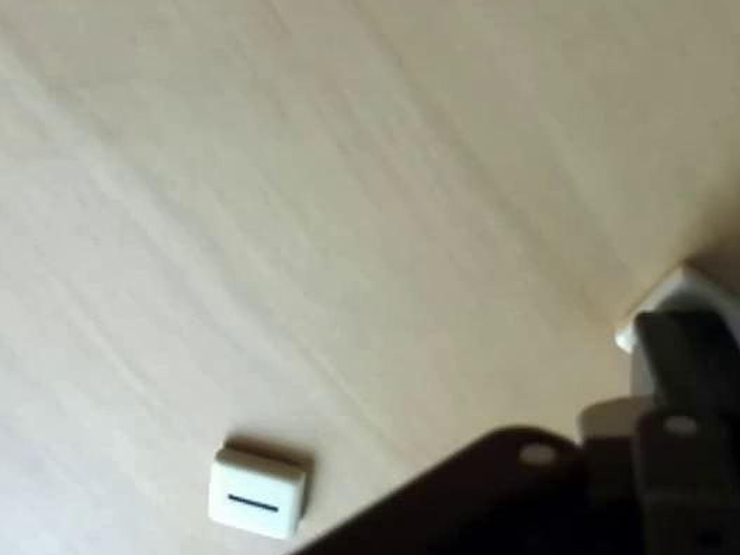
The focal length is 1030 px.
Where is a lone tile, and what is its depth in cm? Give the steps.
Position in the image: (256, 493)
Opposite edges: (211, 481), (300, 505)
Size in pixels = sqrt((300 - 211)^2 + (505 - 481)^2) = 92 px
True size ≈ 1.8 cm
Distance = focal length * true size / size in pixels = 1030 * 1.8 / 92 = 20.2 cm
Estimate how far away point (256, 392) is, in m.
0.20
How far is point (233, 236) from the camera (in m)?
0.18
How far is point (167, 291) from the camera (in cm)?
18.8
